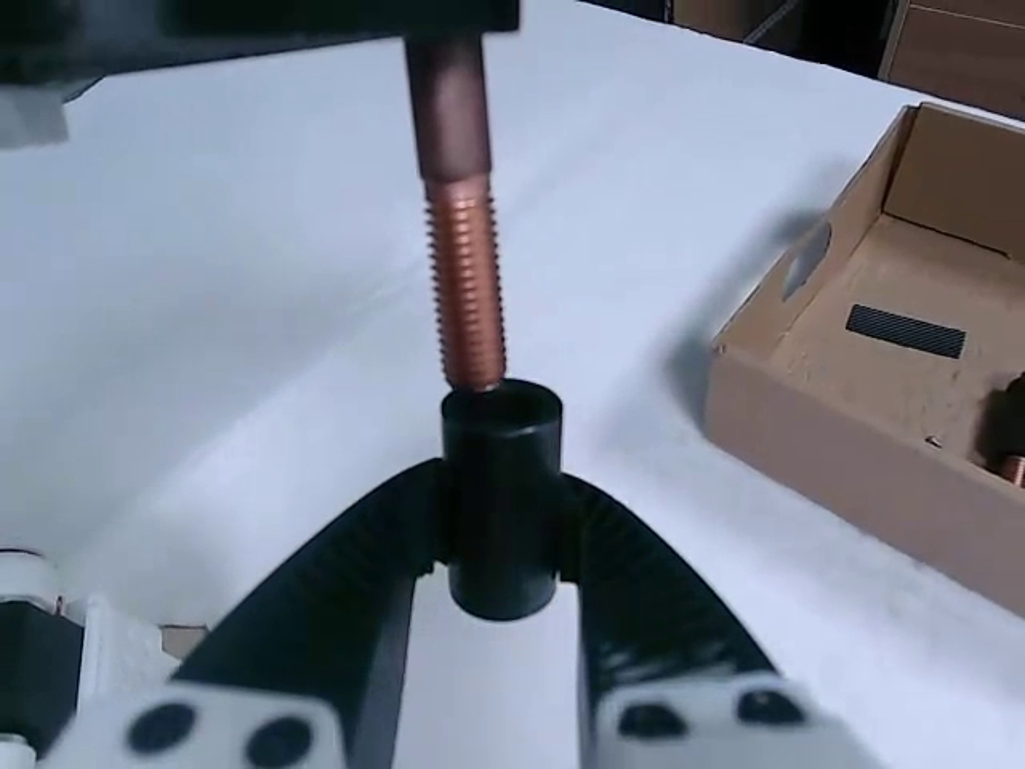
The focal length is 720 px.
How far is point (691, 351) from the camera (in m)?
0.360
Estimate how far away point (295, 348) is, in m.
0.394
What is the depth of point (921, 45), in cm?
119.4
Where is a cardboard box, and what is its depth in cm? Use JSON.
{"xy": [867, 423], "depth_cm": 25.7}
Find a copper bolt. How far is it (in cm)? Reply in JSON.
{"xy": [446, 68], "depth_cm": 10.0}
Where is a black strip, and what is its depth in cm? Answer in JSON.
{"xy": [876, 324], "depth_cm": 35.3}
